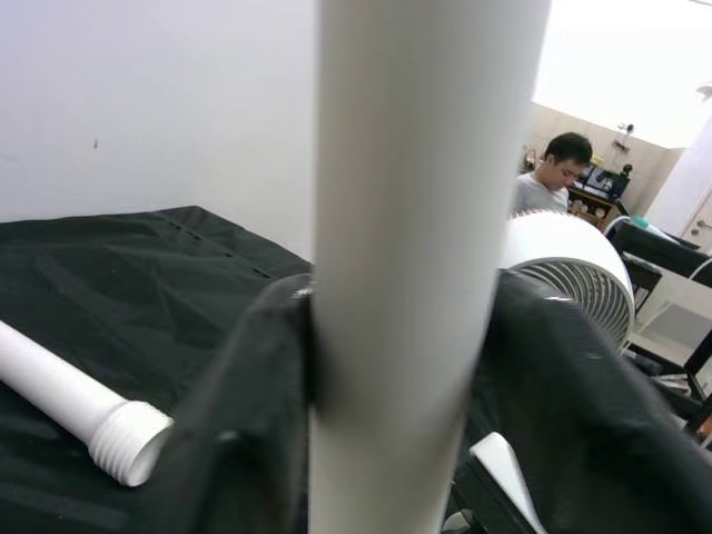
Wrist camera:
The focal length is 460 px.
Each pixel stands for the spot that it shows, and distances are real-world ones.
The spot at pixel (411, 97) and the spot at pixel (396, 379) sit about 4 centimeters from each other.
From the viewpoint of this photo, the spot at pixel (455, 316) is 7 centimeters away.
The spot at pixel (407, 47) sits 6 centimeters from the camera.
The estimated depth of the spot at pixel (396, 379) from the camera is 7 centimeters.
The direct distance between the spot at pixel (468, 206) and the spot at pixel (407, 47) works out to 2 centimeters.
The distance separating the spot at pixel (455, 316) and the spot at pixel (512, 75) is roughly 3 centimeters.
